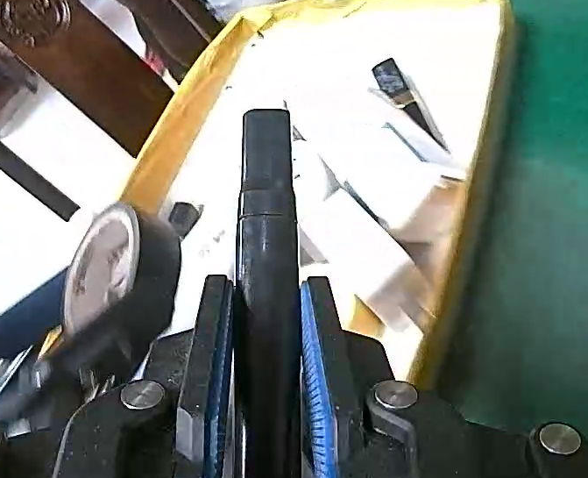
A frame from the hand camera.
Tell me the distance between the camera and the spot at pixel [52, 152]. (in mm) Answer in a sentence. The spot at pixel [52, 152] has a depth from the camera of 2255 millimeters.
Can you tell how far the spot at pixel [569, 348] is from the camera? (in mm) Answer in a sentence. The spot at pixel [569, 348] appears at a camera distance of 180 millimeters.
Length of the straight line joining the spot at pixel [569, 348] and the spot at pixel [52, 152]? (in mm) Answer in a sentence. Between the spot at pixel [569, 348] and the spot at pixel [52, 152], the distance is 2431 millimeters.
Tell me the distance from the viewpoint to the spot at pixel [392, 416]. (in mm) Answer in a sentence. The estimated depth of the spot at pixel [392, 416] from the camera is 77 millimeters.
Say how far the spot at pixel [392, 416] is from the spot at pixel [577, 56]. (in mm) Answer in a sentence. The distance from the spot at pixel [392, 416] to the spot at pixel [577, 56] is 242 millimeters.
